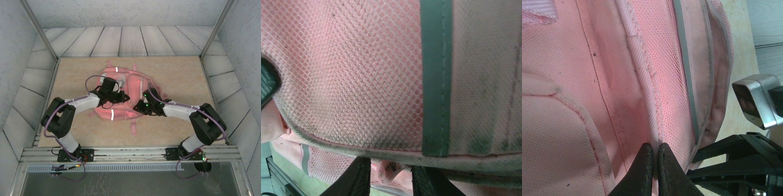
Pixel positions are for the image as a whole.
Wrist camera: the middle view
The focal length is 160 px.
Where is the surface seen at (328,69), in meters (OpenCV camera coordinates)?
(-0.032, -0.014, 0.080)

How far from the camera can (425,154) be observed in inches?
2.92

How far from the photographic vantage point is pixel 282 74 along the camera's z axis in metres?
0.083

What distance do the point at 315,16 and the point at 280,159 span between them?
20.37 inches

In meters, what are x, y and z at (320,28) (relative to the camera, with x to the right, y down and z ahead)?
(-0.035, -0.033, 0.076)

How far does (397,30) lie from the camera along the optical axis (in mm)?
66

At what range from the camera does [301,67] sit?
0.270 ft

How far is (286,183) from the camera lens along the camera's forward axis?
0.454 m

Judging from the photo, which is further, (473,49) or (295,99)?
(295,99)

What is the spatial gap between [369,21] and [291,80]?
53 mm

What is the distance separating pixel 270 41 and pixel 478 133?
0.109 meters

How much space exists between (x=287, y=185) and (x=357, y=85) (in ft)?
1.665

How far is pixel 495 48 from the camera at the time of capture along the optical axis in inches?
2.46

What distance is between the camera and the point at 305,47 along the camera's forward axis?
0.080m

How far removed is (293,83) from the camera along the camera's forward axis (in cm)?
8.5

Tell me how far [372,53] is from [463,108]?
1.85 inches

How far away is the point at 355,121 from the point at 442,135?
4.3 cm

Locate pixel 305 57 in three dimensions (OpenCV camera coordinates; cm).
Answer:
(-4.4, -2.1, 8.1)

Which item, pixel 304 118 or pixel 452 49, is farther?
pixel 304 118

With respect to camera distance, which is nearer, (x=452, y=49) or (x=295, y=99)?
(x=452, y=49)

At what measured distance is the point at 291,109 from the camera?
0.089m
